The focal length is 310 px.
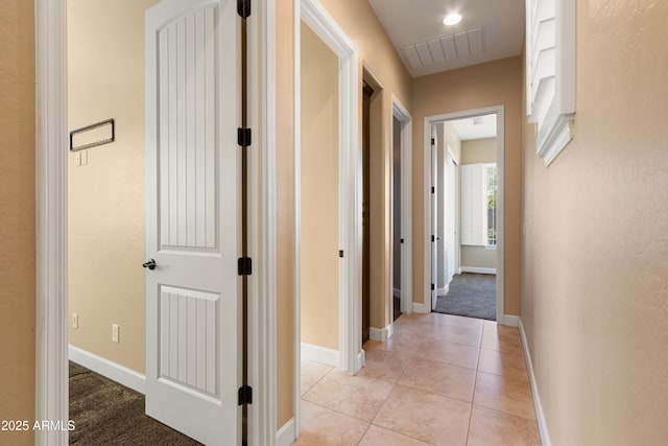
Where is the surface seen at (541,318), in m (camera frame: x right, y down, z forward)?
(1.17, 0.54, 1.73)

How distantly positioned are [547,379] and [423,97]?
3.28m

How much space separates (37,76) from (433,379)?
255cm

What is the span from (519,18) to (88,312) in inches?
171

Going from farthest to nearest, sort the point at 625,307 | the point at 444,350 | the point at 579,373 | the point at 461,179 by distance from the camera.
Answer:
the point at 461,179
the point at 444,350
the point at 579,373
the point at 625,307

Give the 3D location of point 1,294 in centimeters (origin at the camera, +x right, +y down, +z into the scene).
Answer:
(-75, 16, 69)

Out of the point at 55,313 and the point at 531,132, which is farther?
the point at 531,132

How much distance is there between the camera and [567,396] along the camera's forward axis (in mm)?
1123

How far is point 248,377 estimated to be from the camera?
58.7 inches

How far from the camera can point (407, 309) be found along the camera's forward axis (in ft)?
12.3

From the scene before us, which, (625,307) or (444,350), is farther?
(444,350)

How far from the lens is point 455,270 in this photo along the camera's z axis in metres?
6.55

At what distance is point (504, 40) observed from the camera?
3.07 meters

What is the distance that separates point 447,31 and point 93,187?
334cm

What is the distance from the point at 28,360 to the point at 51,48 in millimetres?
756

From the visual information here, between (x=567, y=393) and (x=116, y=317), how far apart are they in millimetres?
2597

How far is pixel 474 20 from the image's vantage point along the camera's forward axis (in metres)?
2.77

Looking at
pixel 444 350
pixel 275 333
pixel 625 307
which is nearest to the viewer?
pixel 625 307

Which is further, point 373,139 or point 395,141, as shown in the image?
point 395,141

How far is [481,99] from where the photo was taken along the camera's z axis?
352cm

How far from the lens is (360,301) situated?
242 cm

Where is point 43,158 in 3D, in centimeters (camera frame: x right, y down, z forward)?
(-71, -16, 75)

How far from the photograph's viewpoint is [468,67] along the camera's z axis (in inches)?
141
